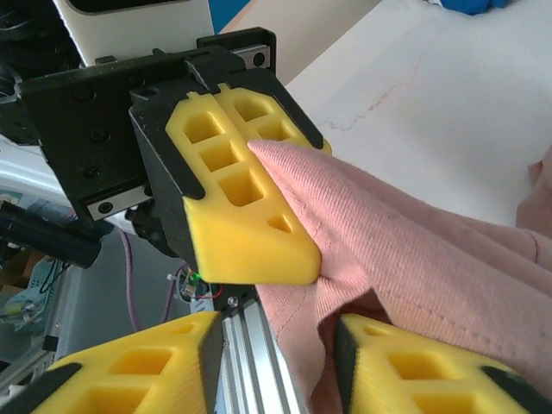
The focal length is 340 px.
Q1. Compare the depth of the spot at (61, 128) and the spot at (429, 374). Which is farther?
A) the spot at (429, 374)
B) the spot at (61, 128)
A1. B)

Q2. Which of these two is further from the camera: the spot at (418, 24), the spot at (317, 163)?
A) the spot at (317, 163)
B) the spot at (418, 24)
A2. B)

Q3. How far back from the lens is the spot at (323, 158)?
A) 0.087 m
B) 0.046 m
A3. A)

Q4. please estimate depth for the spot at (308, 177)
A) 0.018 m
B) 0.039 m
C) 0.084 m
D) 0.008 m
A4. C)

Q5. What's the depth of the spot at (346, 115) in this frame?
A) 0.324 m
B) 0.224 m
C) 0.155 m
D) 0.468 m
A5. D)

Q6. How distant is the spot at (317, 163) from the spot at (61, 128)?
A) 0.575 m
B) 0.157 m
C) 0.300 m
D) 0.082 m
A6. D)

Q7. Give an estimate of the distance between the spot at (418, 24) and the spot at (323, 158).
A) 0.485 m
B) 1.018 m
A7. A)

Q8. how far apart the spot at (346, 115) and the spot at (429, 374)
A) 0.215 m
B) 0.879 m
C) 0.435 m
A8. C)

